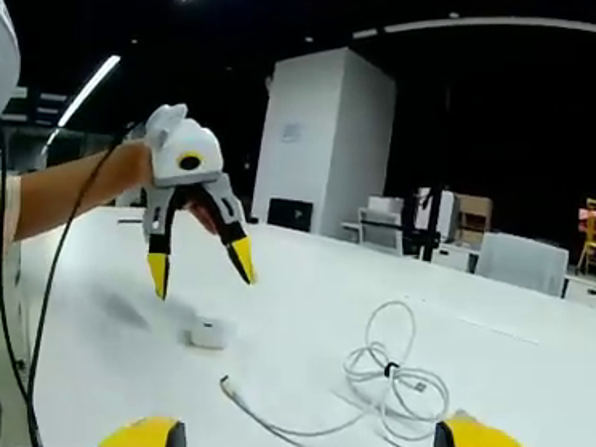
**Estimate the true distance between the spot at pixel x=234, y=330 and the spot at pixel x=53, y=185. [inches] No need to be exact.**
Around 12in.

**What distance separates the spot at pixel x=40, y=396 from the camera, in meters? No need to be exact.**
Around 0.16m.

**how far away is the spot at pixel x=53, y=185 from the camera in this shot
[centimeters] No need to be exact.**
Around 34cm.

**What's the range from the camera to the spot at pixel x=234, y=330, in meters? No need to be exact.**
Around 0.36m.

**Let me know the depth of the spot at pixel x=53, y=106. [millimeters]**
Around 4475mm.

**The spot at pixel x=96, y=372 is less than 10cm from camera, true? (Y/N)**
N.

